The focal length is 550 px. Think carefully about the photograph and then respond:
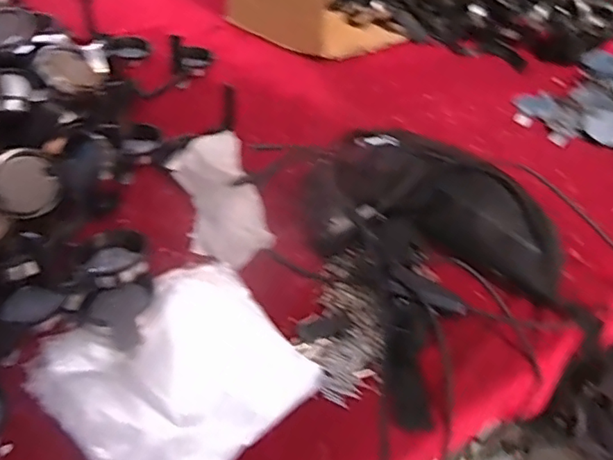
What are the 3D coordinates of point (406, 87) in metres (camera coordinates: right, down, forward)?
(0.156, -0.224, 0.854)

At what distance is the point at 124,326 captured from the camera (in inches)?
19.10

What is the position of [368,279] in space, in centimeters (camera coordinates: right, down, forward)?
(6.3, 4.8, 57.9)

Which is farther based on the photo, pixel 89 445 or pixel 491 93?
pixel 491 93

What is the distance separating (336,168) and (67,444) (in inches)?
14.69

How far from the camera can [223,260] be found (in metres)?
0.585

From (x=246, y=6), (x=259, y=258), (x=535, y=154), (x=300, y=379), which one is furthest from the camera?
(x=246, y=6)

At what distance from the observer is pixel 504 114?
82.6 cm

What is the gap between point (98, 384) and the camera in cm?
47.0

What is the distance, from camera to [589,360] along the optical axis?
637 millimetres

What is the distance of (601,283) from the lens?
0.606 m

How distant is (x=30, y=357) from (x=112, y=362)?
7.4cm

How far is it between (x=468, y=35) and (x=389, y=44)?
14.2cm

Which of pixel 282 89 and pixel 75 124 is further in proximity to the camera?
pixel 282 89

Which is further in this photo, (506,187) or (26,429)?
(506,187)

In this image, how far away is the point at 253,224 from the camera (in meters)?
0.583

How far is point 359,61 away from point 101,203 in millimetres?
498

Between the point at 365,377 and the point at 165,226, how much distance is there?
27.2 cm

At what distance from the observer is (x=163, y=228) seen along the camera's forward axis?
619mm

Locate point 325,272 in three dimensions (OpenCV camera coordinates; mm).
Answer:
(19, 42, 583)

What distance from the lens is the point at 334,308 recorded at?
55.7cm

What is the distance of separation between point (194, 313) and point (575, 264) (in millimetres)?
412

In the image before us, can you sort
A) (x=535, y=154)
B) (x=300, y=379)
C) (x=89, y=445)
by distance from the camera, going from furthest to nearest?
(x=535, y=154) > (x=300, y=379) > (x=89, y=445)
